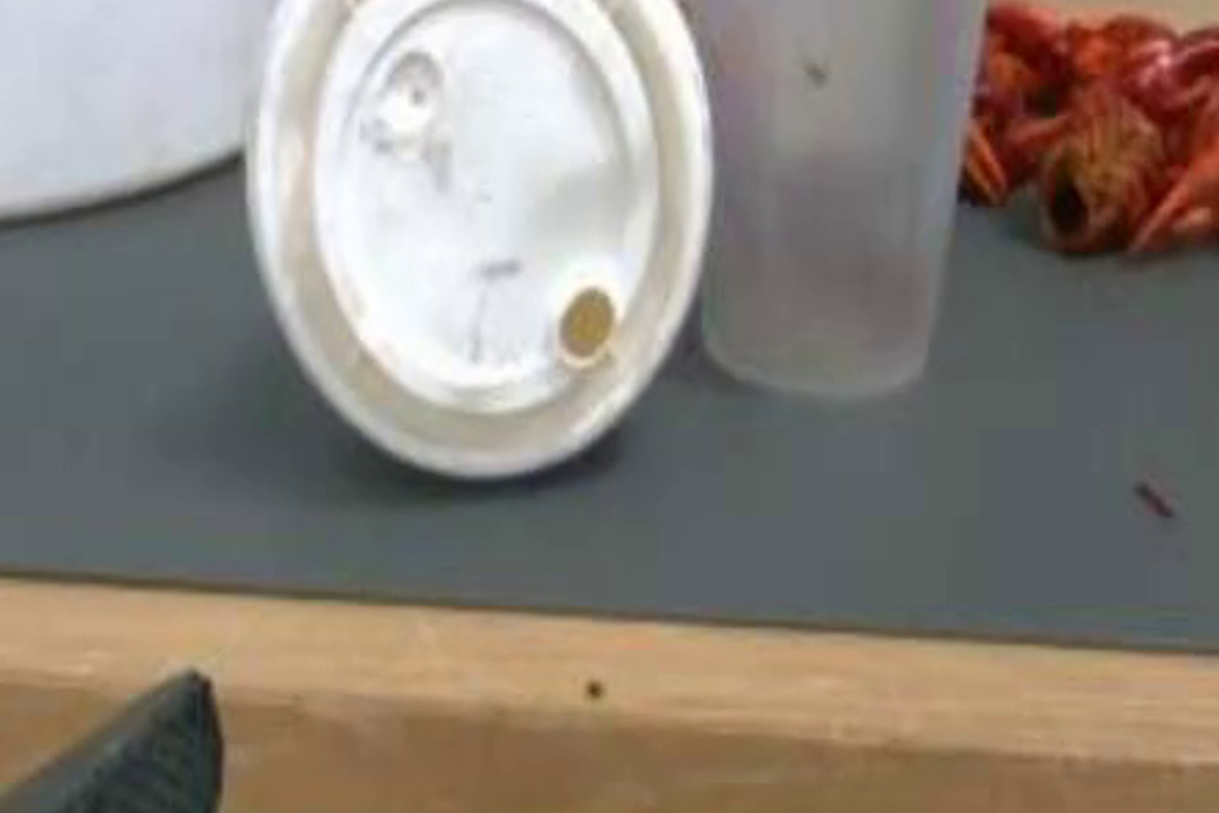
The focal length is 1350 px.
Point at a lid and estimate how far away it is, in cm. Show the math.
Pixel: (479, 170)
Edge pixels: (255, 128), (710, 206)
Apparent size = sqrt((710 - 255)^2 + (206 - 128)^2) = 462 px
Physical size ≈ 8.6 cm
Distance = focal length * physical size / apparent size = 1350 * 8.6 / 462 = 25.1 cm
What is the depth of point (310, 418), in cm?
29.6
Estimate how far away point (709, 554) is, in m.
0.257
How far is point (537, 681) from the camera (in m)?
0.227
